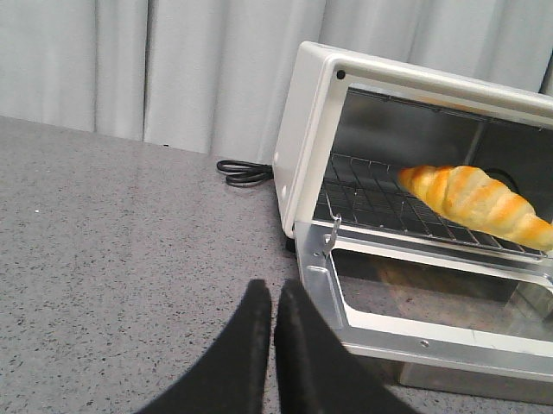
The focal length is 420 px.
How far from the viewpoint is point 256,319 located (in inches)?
3.48

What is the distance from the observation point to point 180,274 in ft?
1.24

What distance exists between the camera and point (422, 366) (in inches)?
11.67

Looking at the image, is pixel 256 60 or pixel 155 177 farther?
pixel 256 60

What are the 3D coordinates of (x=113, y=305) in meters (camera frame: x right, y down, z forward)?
(-0.123, 0.088, 0.324)

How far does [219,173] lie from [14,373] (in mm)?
397

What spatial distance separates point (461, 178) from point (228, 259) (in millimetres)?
238

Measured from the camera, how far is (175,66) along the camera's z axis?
25.13 inches

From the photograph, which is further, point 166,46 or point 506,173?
point 166,46

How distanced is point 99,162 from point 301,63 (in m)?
0.29

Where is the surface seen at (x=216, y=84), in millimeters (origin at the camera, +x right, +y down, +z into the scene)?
(-94, -163, 664)

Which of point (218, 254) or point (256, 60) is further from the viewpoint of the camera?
point (256, 60)

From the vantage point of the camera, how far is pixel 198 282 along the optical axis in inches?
14.63

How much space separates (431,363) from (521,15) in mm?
609

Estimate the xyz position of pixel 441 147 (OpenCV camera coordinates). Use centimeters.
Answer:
(23.9, -6.2, 62.1)

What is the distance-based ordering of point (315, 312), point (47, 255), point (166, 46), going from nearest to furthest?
point (315, 312) → point (47, 255) → point (166, 46)

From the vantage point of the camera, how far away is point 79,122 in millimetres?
662

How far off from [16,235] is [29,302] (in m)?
0.10

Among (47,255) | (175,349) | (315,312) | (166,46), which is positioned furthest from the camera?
(166,46)

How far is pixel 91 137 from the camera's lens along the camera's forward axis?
2.117 feet

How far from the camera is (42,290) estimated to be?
32.3 centimetres

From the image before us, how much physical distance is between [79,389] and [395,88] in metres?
0.33

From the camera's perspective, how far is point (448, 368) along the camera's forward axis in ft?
0.97
